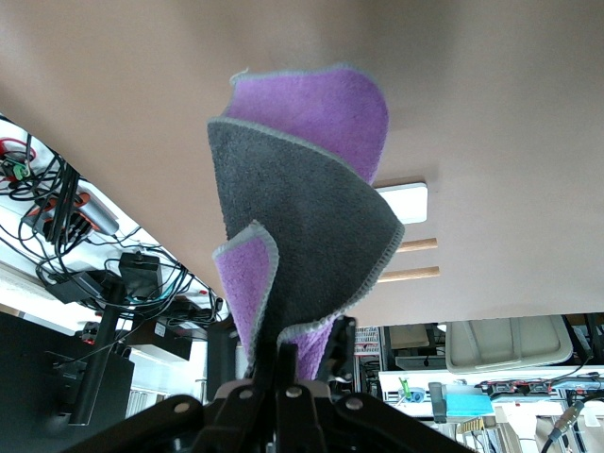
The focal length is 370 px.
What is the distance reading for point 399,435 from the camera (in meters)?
0.09

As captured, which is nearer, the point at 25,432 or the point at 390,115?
the point at 390,115

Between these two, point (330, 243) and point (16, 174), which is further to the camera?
point (16, 174)

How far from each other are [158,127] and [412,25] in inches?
13.07

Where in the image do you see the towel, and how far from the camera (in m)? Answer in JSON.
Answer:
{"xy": [302, 208], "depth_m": 0.180}

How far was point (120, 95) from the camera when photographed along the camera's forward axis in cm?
43.8

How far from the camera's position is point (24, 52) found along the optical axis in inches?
15.42

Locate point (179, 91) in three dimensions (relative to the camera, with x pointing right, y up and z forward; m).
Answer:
(-0.148, 0.163, 0.431)

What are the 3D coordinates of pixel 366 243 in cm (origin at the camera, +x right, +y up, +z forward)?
(2.9, -0.7, 17.2)

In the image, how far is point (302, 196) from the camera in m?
0.18

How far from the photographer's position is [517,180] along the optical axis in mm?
561

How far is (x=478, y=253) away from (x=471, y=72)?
466 millimetres

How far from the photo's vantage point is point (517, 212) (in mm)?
637

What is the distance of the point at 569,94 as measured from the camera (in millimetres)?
426

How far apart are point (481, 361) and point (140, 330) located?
1298mm

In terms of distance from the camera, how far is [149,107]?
0.45 meters

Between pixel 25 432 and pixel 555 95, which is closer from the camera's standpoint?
pixel 555 95

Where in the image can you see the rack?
(419, 244)

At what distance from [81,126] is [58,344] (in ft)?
2.06
